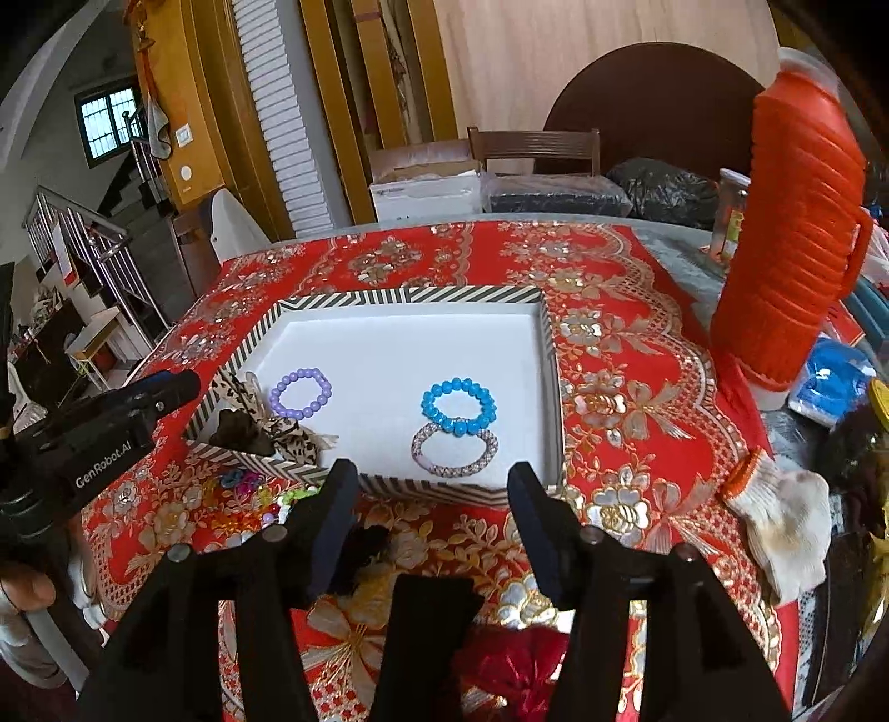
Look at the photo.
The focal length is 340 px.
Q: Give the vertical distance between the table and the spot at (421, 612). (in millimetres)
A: 29 mm
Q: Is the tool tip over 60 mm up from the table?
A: yes
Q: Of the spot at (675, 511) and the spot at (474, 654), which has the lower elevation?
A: the spot at (675, 511)
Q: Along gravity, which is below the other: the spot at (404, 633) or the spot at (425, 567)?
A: the spot at (425, 567)
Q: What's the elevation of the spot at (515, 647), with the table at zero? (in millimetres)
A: 25 mm
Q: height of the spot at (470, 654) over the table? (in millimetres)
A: 32 mm
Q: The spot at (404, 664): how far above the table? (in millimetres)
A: 30 mm
